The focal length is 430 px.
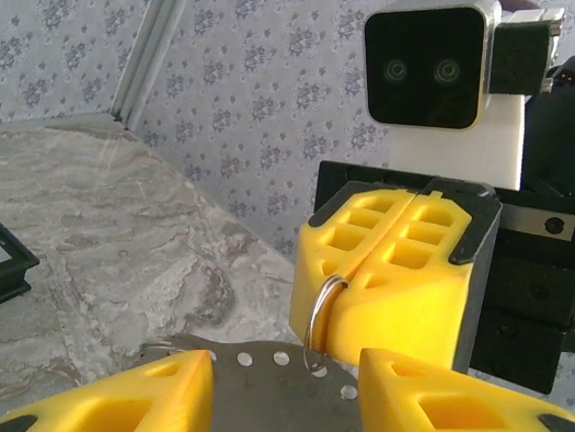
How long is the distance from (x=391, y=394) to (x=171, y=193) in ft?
2.196

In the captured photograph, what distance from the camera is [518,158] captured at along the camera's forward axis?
0.513ft

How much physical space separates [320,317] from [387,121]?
9.4 centimetres

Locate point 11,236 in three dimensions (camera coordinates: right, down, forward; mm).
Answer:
(-277, 20, 422)

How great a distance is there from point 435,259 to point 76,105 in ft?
2.595

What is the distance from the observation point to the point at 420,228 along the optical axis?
0.128 m

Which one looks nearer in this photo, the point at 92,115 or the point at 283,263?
the point at 283,263

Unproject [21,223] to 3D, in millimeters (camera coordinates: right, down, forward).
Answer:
(-313, 8, 495)

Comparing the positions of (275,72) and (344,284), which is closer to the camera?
(344,284)

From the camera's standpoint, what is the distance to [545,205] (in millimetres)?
152

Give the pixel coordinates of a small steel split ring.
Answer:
[320, 299]

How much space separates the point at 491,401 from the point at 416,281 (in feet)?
0.134

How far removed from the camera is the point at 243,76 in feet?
2.480

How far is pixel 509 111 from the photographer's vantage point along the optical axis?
0.150 meters

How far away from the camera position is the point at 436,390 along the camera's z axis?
0.072 metres

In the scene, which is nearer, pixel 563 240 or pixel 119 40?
pixel 563 240

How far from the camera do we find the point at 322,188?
0.185 m

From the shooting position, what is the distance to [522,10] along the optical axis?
13.9cm

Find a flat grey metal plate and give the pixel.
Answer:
[273, 415]
